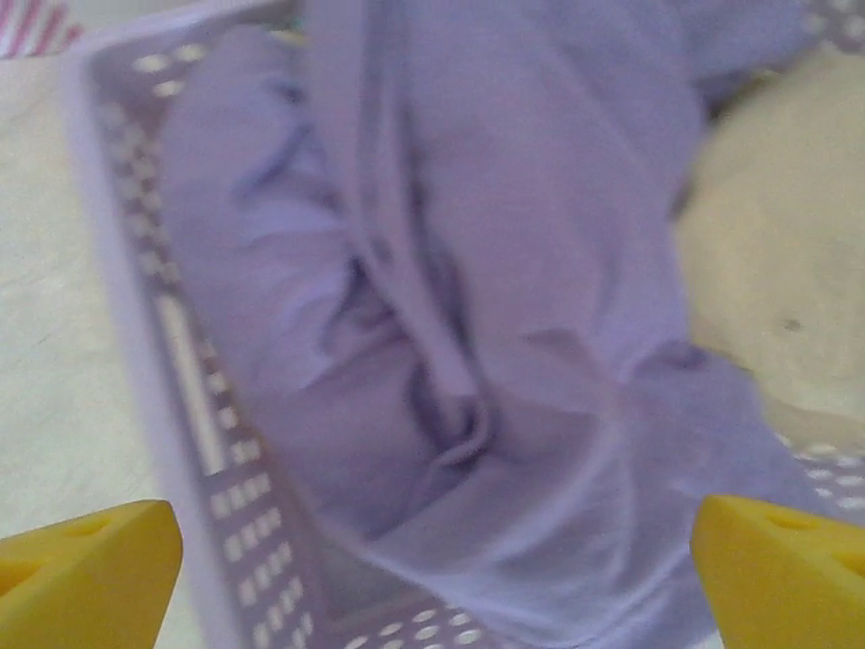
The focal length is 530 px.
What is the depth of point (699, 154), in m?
0.19
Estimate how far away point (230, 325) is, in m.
0.18
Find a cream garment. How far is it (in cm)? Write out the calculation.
Pixel: (773, 219)
Opposite edges: (771, 81), (771, 418)
Apparent size = 418 − 81 = 337 px
True size ≈ 12.8 cm
Distance = focal length × true size ÷ apparent size = 530 × 12.8 ÷ 337 = 20.1 cm
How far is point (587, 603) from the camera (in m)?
0.16
